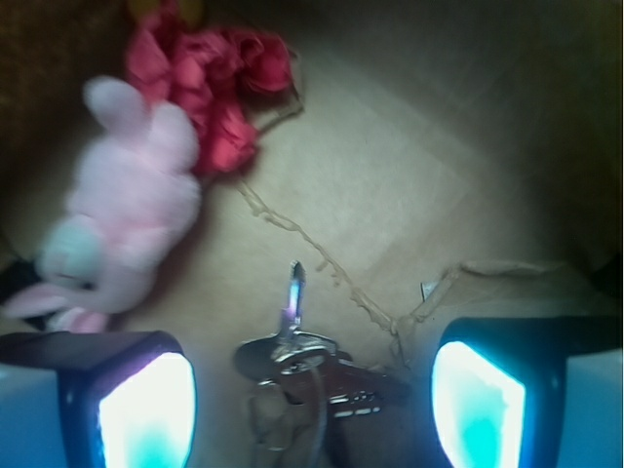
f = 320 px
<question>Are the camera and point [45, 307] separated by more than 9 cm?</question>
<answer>Yes</answer>
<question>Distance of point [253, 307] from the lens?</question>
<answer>13.3 cm</answer>
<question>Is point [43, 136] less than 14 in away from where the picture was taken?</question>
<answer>Yes</answer>
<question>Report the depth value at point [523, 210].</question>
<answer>12.3 cm</answer>
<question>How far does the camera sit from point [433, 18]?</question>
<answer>10.9 cm</answer>
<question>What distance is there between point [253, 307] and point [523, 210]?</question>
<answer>11.5 cm</answer>
